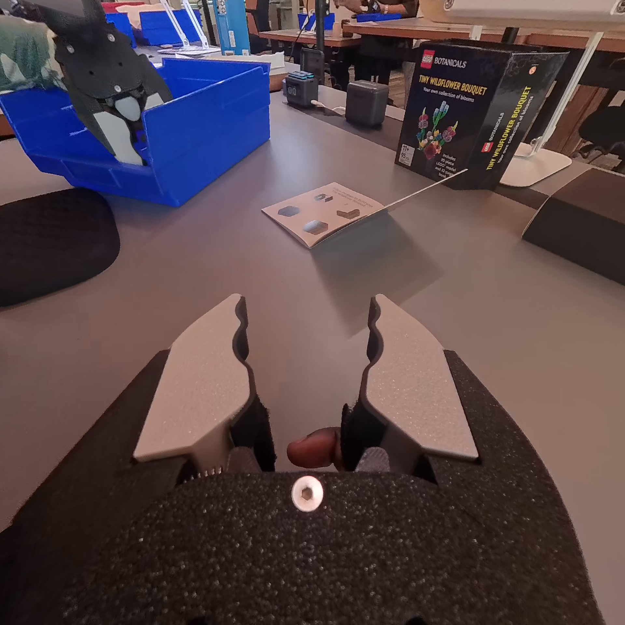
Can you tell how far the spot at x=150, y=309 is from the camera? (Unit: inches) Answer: The depth is 8.9 in.
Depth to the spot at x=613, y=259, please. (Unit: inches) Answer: Close to 9.1 in.
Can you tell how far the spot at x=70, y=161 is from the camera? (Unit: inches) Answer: It's 12.3 in away.
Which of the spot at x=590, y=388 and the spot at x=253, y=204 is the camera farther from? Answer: The spot at x=253, y=204, by depth.
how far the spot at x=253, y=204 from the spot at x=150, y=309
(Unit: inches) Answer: It's about 7.3 in.
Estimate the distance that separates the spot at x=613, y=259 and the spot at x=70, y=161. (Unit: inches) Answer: Just about 22.7 in.
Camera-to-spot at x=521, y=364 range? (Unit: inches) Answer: 7.4 in.
